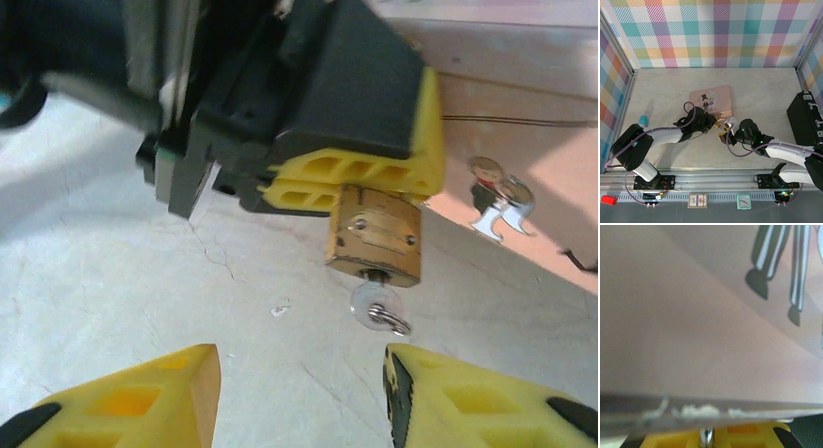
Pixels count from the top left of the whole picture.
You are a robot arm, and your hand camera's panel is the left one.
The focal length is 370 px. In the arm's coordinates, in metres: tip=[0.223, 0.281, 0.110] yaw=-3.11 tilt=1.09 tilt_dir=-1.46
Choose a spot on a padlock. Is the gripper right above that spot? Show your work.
Padlock: at (374, 244)
Where the gripper would land: (334, 420)
Error right in the image ≈ 0.022 m
Error up in the image ≈ 0.033 m
Image right, in the arm's axes = (cos(yaw), sin(yaw)) = (cos(-3.11), sin(-3.11)) = (-1.000, -0.032)
Image up, in the arm's axes = (-sin(yaw), cos(yaw)) = (0.032, -1.000)
Move = error right · image right + error up · image up = 0.022 · (-1.000, -0.032) + 0.033 · (0.032, -1.000) = (-0.021, -0.034) m
New position = tip + move = (0.223, 0.281) + (-0.021, -0.034) = (0.202, 0.247) m
Length of the move = √((-0.021)² + (-0.034)²) = 0.040 m
Lined up (within 0.02 m)? 0.040 ≥ 0.02, so no
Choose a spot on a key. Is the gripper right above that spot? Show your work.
Key: at (378, 306)
Where the gripper would land: (334, 420)
Error right in the image ≈ 0.022 m
Error up in the image ≈ 0.017 m
Image right, in the arm's axes = (cos(yaw), sin(yaw)) = (cos(-3.11), sin(-3.11)) = (-1.000, -0.032)
Image up, in the arm's axes = (-sin(yaw), cos(yaw)) = (0.032, -1.000)
Move = error right · image right + error up · image up = 0.022 · (-1.000, -0.032) + 0.017 · (0.032, -1.000) = (-0.021, -0.018) m
New position = tip + move = (0.223, 0.281) + (-0.021, -0.018) = (0.202, 0.263) m
Length of the move = √((-0.021)² + (-0.018)²) = 0.028 m
Lined up (within 0.02 m)? 0.028 ≥ 0.02, so no
